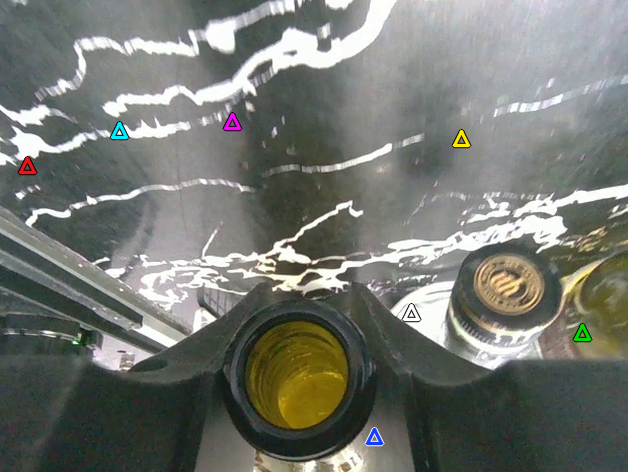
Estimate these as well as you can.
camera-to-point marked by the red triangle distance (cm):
12.4
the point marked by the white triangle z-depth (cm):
21.0
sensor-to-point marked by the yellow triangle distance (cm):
13.0
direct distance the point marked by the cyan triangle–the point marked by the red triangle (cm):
3.6
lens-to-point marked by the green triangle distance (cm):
19.2
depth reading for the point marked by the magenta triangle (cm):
11.6
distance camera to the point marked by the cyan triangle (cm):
11.6
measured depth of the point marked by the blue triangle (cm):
9.5
